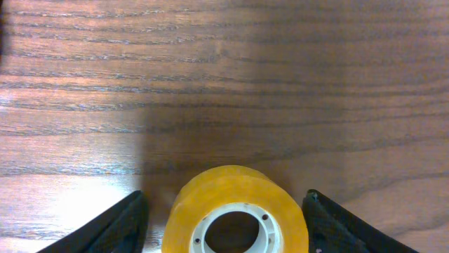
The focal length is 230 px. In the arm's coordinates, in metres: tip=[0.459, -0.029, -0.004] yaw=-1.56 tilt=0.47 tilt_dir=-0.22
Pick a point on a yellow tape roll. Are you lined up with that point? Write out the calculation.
Yellow tape roll: pixel (231, 188)
Where the gripper would land: (221, 209)
Offset right in the picture ≈ 0.001 m
Offset up in the picture ≈ 0.012 m
Picture right, in the arm's axes = (cos(yaw), sin(yaw)) = (cos(-1.56), sin(-1.56)) = (0.011, -1.000)
Picture up, in the arm's axes = (-sin(yaw), cos(yaw)) = (1.000, 0.011)
Move = offset right × picture right + offset up × picture up = 0.001 × (0.011, -1.000) + 0.012 × (1.000, 0.011) = (0.012, -0.001) m
Goal = tip + move = (0.459, -0.029) + (0.012, -0.001) = (0.471, -0.030) m
Distance to move = √(0.012² + (-0.001)²) = 0.012 m
Lined up (within 0.02 m)? 0.012 < 0.02, so yes
